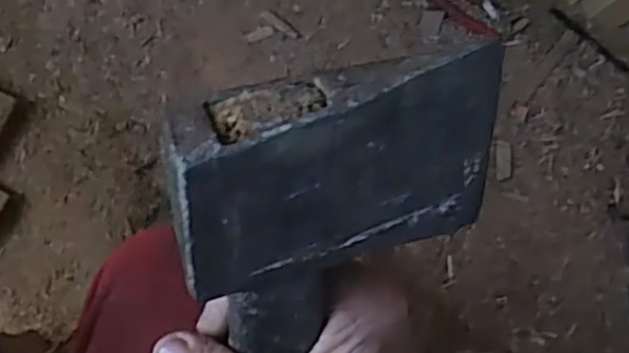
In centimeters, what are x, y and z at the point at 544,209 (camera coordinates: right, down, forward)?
(34.3, 4.9, 115.9)

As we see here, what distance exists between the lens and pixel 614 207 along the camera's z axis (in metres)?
1.16

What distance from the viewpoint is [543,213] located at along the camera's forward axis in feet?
3.80

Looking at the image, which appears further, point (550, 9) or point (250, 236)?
point (550, 9)

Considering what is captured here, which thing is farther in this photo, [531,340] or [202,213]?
[531,340]

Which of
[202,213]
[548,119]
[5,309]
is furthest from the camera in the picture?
[548,119]

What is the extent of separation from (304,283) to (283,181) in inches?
2.04

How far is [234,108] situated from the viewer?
9.20 inches

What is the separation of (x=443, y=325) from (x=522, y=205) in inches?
8.57

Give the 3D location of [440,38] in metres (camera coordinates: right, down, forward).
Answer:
(0.185, -0.204, 1.149)

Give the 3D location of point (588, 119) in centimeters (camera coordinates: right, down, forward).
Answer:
(40.8, -8.5, 116.0)

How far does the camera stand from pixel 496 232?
1162mm

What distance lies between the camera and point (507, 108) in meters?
1.17

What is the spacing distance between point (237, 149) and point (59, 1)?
37.92 inches

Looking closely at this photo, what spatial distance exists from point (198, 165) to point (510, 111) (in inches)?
39.53

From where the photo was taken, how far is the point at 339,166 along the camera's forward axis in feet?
0.79

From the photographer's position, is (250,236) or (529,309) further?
(529,309)

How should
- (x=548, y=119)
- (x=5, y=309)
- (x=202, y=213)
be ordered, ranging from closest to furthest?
(x=202, y=213) → (x=5, y=309) → (x=548, y=119)

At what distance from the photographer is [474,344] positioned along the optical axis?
1.18 m

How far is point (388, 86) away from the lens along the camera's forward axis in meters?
0.23

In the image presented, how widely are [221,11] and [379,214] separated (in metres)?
0.93

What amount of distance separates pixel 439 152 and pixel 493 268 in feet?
3.12

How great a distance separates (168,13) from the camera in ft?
3.72
